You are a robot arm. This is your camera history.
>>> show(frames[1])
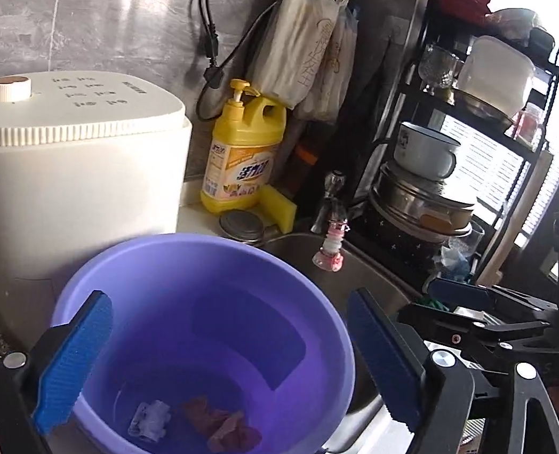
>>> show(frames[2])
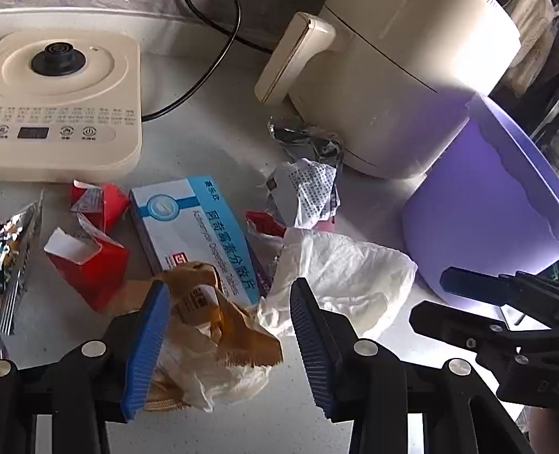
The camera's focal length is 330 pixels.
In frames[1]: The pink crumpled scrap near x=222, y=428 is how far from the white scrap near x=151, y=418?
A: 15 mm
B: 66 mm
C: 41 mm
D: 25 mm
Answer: B
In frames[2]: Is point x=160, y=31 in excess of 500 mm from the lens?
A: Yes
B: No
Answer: B
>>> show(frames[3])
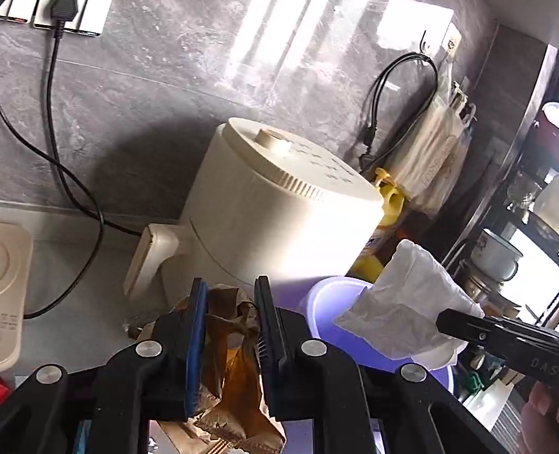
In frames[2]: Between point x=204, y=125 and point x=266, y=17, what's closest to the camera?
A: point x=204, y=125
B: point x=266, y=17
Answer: A
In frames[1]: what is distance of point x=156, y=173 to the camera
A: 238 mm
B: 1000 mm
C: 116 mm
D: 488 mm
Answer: A
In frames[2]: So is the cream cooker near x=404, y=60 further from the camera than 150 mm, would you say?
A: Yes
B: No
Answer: A
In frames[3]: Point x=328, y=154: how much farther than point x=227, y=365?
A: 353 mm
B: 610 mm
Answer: A
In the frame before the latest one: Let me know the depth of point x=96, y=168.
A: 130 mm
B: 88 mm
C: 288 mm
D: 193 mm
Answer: D
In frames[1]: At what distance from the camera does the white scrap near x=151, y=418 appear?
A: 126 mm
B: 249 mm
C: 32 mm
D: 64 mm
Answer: B
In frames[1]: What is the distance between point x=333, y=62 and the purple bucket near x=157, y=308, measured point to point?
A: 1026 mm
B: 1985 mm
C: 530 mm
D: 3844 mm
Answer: C
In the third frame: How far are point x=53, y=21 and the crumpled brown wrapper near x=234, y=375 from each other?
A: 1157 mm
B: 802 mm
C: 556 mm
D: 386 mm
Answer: D
